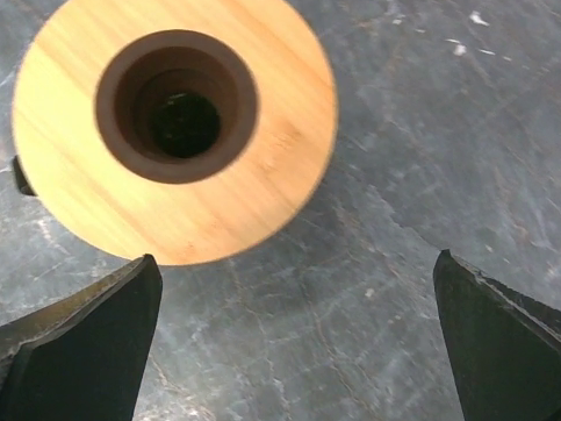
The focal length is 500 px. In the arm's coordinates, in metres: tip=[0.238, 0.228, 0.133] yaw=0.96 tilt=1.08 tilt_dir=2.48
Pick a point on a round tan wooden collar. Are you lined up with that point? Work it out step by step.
Round tan wooden collar: at (175, 109)
Going straight down, the gripper lands at: (276, 284)
Error right in the image ≈ -0.047 m
Error up in the image ≈ 0.070 m
Image right, in the arm's axes = (cos(yaw), sin(yaw)) = (cos(0.96), sin(0.96)) = (0.574, 0.819)
Image up, in the arm's axes = (-sin(yaw), cos(yaw)) = (-0.819, 0.574)
Move = error right × image right + error up × image up = -0.047 × (0.574, 0.819) + 0.070 × (-0.819, 0.574) = (-0.084, 0.002) m
Goal = tip + move = (0.238, 0.228) + (-0.084, 0.002) = (0.154, 0.230) m
Distance to move = √((-0.084)² + 0.002²) = 0.084 m
Lined up (within 0.02 m)? 0.084 ≥ 0.02, so no
